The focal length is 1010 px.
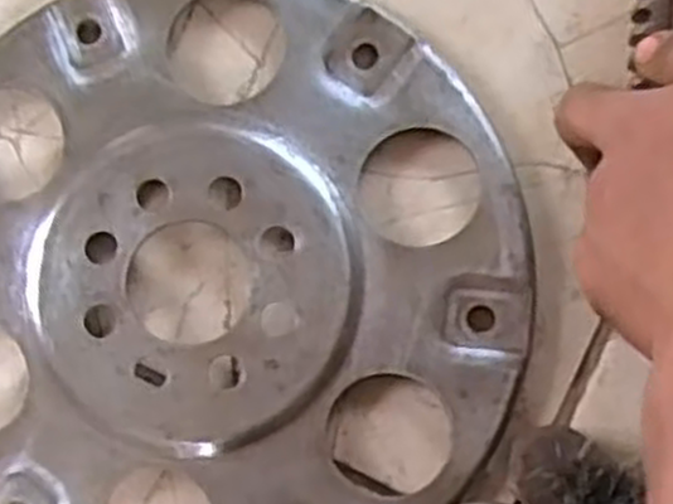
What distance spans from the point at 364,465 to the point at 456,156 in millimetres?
130

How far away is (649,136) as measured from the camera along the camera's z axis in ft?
0.915

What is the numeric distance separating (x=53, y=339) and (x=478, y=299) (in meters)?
0.169

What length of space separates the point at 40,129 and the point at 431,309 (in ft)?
0.592

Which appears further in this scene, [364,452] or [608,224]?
[364,452]

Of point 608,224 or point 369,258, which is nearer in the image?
point 608,224

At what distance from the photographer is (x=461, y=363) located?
39.2cm

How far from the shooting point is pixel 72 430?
0.394 metres

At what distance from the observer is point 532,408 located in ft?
1.307

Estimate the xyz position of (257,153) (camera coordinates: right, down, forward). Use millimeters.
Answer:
(-32, -39, 407)

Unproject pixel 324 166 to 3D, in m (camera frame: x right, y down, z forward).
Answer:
(-0.005, -0.033, 0.407)

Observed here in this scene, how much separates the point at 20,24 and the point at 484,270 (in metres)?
0.217

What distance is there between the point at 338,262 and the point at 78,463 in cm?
12.9

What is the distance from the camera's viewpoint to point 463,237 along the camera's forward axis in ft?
1.323

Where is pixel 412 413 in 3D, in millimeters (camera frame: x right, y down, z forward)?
(30, 64, 399)

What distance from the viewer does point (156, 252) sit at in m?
0.413

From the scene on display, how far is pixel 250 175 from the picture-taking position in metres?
0.405

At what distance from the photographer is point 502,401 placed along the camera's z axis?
1.291 ft

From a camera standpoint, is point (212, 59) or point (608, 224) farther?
point (212, 59)

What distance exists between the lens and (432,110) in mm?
409

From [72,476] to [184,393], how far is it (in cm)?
5.6
